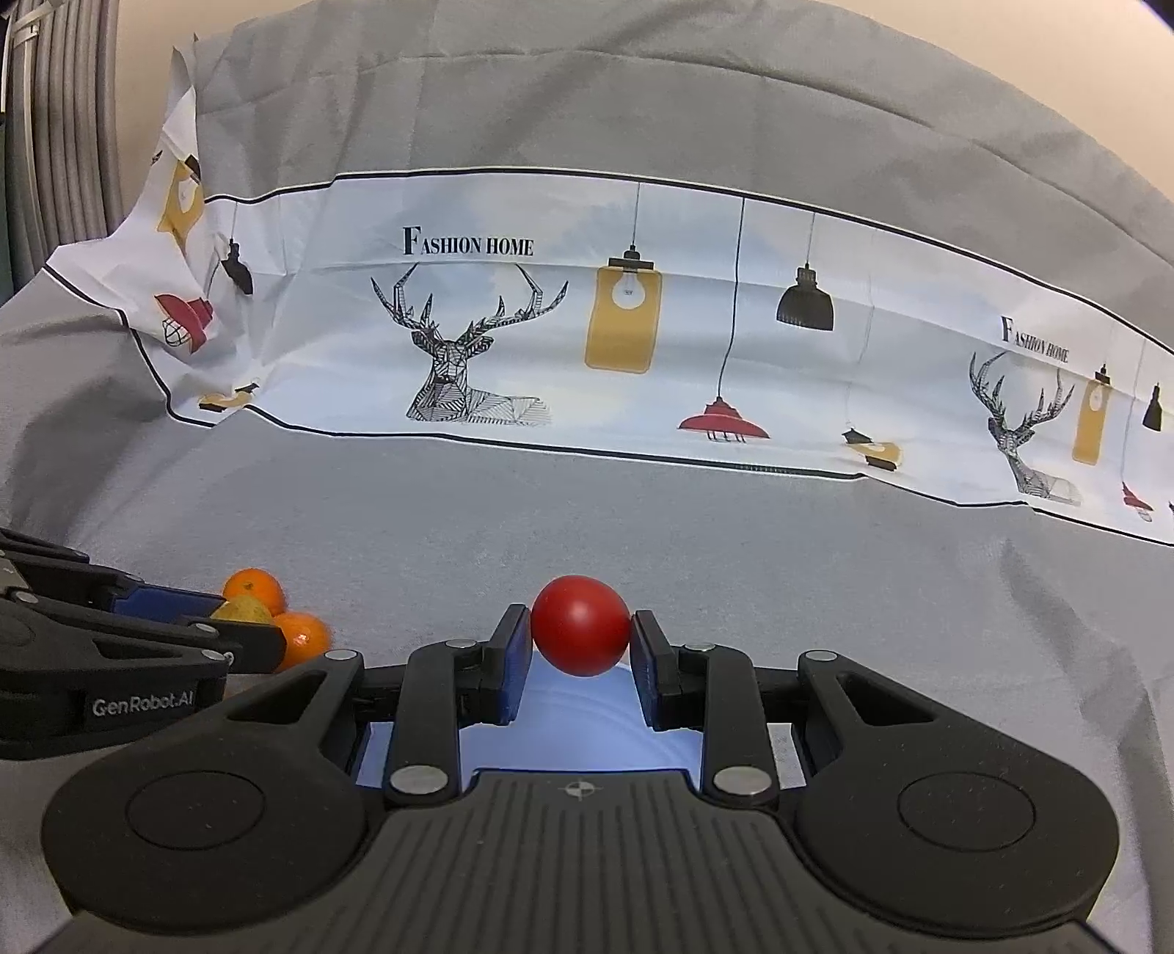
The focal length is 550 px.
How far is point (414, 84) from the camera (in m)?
0.40
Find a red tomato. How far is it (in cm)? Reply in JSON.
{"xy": [580, 617], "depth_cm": 14.3}
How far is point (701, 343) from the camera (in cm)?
49.1
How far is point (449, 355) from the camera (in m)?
0.51
